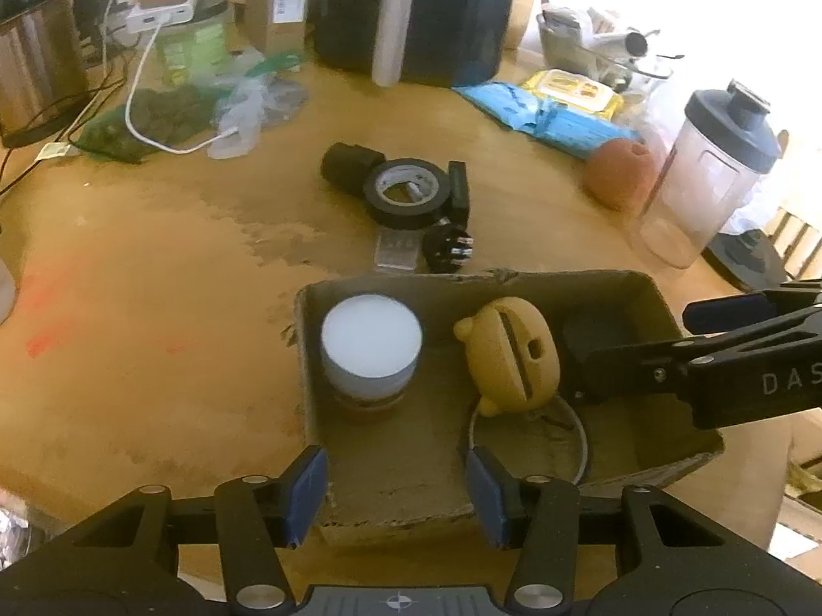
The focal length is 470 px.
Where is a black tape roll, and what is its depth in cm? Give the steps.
Location: (421, 190)
Edges: (363, 194), (450, 194)
Size in pixels = 450 - 363 = 87 px
True size: about 7.0 cm
Distance from the camera = focal length * true size / size in pixels = 470 * 7.0 / 87 = 37.8 cm
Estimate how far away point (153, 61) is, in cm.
54.7
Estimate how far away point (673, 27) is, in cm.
55.1
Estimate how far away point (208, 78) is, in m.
0.46
